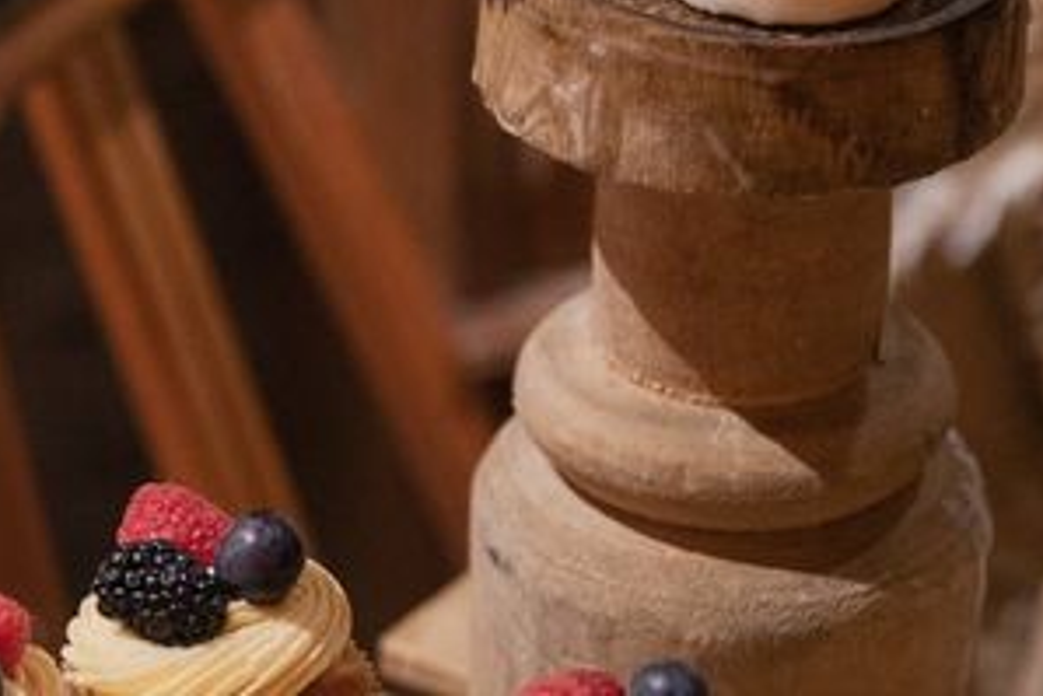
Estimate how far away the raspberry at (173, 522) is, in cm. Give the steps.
Edges: (124, 509), (228, 532)
Physical span ≈ 2.2 cm
Span in the image = √((228 - 124)² + (532 - 509)²) = 107 px
Focal length ≈ 4700 px
Distance = focal length × physical span / span in the image = 4700 × 2.2 / 107 = 96.6 cm
